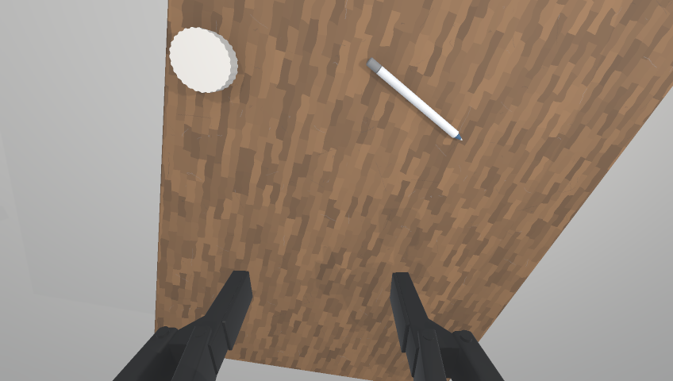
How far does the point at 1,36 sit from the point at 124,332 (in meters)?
1.440

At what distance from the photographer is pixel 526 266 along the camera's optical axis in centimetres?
39.6

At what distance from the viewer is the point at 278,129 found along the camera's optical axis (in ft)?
0.984

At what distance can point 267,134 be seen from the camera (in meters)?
0.302

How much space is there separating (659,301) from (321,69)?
7.865 feet

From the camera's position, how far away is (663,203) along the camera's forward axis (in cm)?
128.5

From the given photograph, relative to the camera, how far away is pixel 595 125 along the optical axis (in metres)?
0.311

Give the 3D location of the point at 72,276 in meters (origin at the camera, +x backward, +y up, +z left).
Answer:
(-1.340, -0.425, 1.301)

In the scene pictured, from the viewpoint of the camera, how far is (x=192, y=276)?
38.2 cm

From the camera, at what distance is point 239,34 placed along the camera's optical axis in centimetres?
26.1

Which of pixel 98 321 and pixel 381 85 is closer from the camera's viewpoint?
pixel 381 85

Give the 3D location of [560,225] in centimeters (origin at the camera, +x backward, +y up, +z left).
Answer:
(-36.7, -4.7, -30.3)

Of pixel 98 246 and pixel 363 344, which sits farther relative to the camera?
pixel 98 246

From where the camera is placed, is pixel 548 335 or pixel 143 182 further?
pixel 548 335

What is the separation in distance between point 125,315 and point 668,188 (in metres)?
2.757

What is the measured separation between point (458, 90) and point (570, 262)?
1.641m

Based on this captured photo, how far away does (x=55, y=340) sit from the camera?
1523 mm

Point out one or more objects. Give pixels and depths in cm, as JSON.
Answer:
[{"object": "pen", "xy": [413, 98], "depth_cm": 28.2}, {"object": "cap", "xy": [203, 59], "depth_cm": 24.8}]
